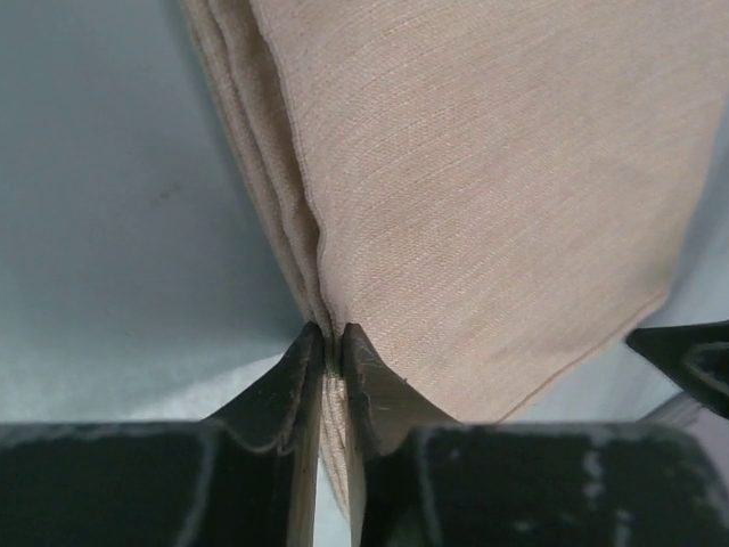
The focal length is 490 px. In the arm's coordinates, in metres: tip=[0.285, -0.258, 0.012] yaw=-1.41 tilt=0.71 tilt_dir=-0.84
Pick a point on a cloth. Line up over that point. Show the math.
Cloth: at (471, 137)
Going straight down, the gripper lands at: (327, 329)
Error right in the image ~ 0.054 m
Error up in the image ~ 0.051 m
Image right, in the arm's axes = (cos(yaw), sin(yaw)) = (cos(-1.41), sin(-1.41)) = (0.160, -0.987)
Image up, in the arm's axes = (-sin(yaw), cos(yaw)) = (0.987, 0.160)
Move = error right * image right + error up * image up = 0.054 * (0.160, -0.987) + 0.051 * (0.987, 0.160) = (0.059, -0.045) m
Goal = tip + move = (0.285, -0.258) + (0.059, -0.045) = (0.344, -0.303) m
Distance to move = sqrt(0.059**2 + (-0.045)**2) = 0.074 m
Lined up before moving (within 0.02 m)? 0.074 >= 0.02, so no
